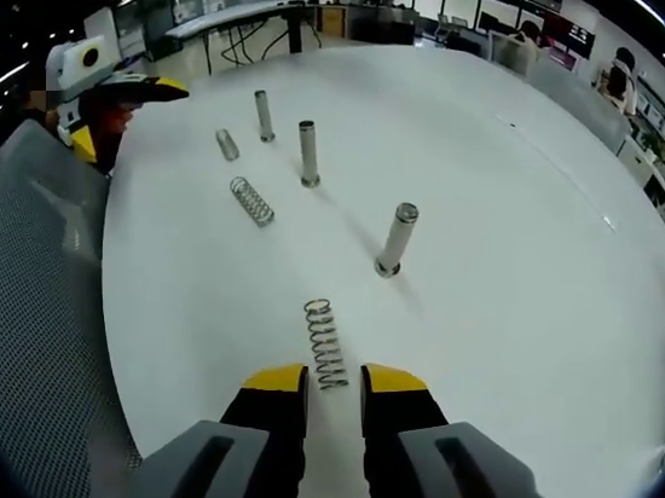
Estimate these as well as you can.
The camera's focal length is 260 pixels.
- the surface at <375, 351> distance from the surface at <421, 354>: 1 in
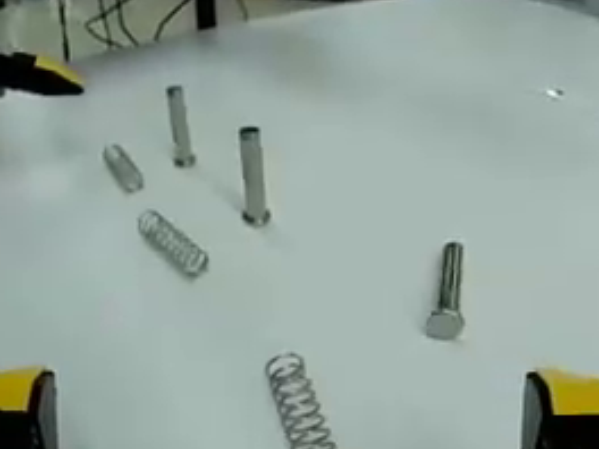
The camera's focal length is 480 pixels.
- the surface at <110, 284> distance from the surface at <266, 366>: 4 in
